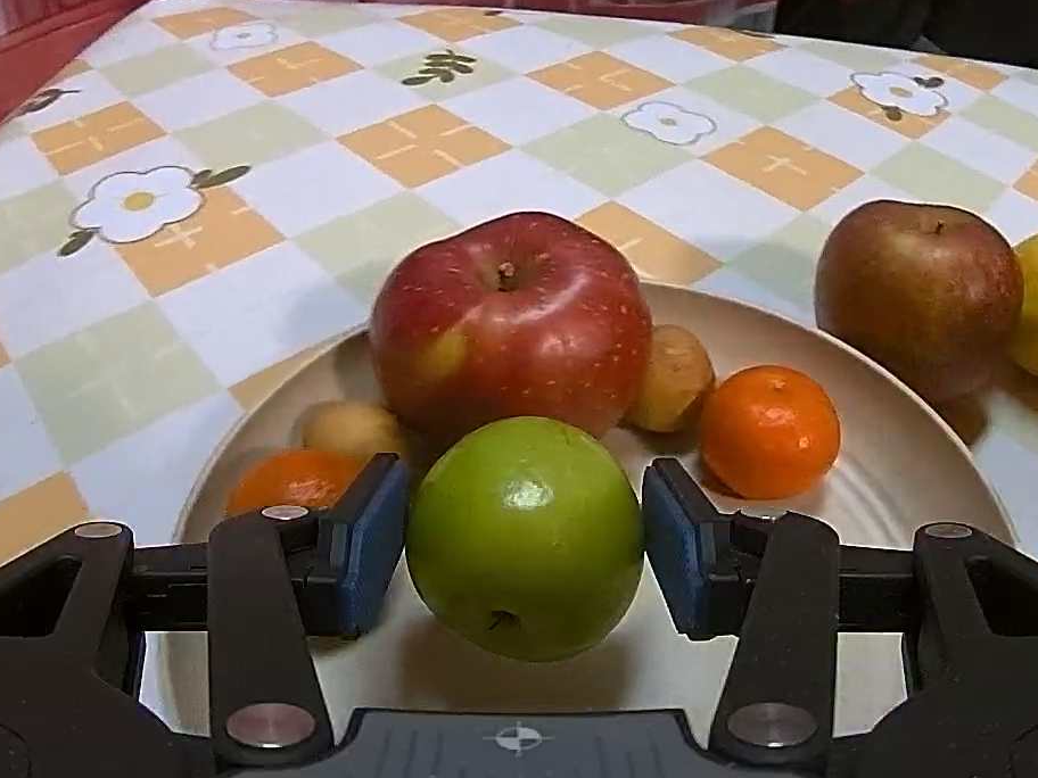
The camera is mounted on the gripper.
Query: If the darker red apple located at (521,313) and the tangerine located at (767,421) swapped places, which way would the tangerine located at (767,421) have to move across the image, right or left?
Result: Left
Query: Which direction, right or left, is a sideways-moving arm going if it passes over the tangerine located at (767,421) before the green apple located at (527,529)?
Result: Left
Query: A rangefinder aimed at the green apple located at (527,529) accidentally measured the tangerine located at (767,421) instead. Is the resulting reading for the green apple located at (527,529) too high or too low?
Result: Too high
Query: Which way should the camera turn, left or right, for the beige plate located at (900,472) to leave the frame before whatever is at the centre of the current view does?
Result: Left
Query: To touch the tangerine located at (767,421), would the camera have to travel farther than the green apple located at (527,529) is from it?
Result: Yes
